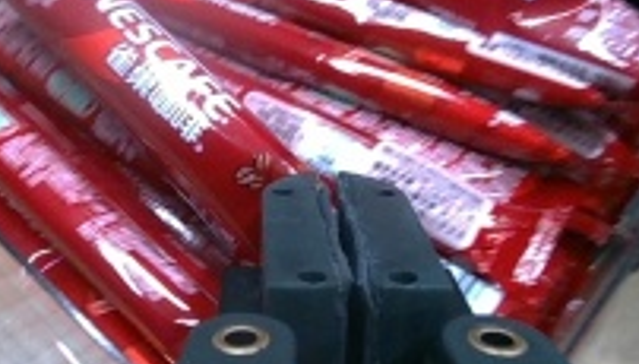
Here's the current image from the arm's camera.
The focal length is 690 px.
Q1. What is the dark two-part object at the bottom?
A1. A gripper with two jaws

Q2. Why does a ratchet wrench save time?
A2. It can turn a fastener repeatedly without being lifted off and repositioned.

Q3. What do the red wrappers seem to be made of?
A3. Shiny plastic or foil film

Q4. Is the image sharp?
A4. No, it's somewhat blurry

Q5. pixel 596,55 or the red sachet at pixel 143,112 nearer to camera
Answer in a sentence.
A5. Out of pixel 596,55 and the red sachet at pixel 143,112, closest to the camera is the red sachet at pixel 143,112.

Q6. How far back from the lens is pixel 52,242? Answer in a sentence.
A6. The camera's distance to pixel 52,242 comes out to 11.8 cm.

Q7. Measure the straight-line distance from pixel 596,55 to the red sachet at pixel 143,112. Answer in a sentence.
A7. Going straight from pixel 596,55 to the red sachet at pixel 143,112 covers 9.6 cm.

